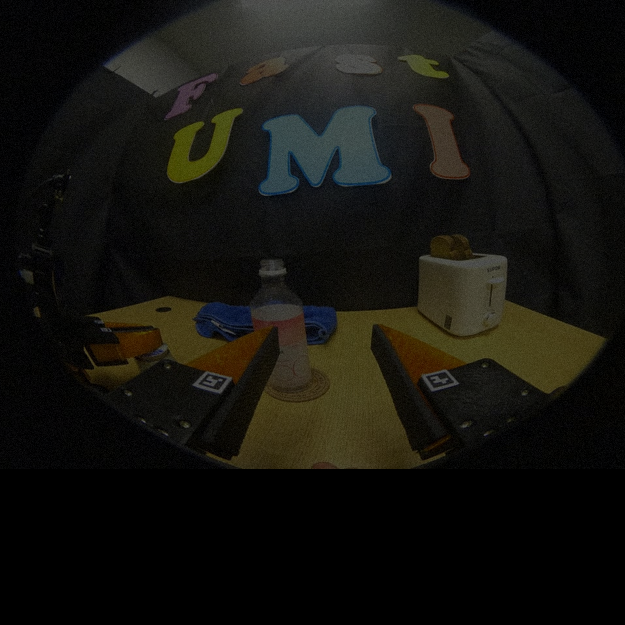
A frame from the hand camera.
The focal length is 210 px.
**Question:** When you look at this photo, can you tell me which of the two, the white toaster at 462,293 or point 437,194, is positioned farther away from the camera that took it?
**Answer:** My answer is point 437,194.

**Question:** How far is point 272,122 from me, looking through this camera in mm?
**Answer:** The depth is 588mm.

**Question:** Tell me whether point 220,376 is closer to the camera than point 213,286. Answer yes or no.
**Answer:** Yes

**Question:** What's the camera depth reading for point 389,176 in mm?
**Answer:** I'd say 499mm.

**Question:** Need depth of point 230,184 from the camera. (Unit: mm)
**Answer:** Looks like 603mm.

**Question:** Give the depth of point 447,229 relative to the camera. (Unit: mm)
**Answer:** 468mm, roughly.

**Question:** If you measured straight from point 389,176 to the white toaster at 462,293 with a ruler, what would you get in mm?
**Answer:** It's about 367mm.

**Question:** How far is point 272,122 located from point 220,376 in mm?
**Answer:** Close to 719mm.

